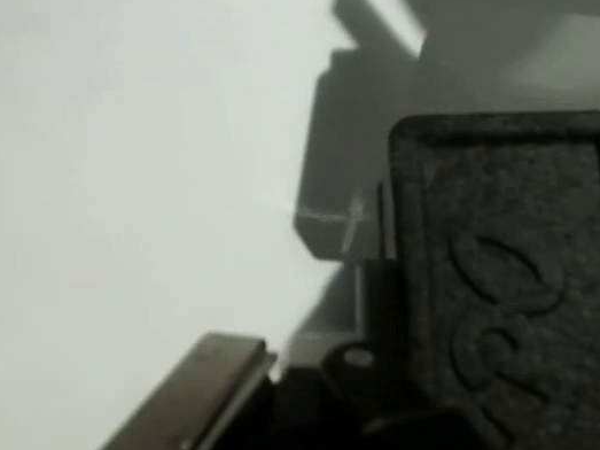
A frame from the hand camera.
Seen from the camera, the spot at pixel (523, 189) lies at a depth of 6.3 inches.
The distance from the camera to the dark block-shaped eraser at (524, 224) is 6.2 inches.
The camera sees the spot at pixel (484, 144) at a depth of 6.5 inches.
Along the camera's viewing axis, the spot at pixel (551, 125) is 6.5 inches out.
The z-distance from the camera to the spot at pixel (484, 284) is 6.0 inches.
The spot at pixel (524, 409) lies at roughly 5.5 inches from the camera.
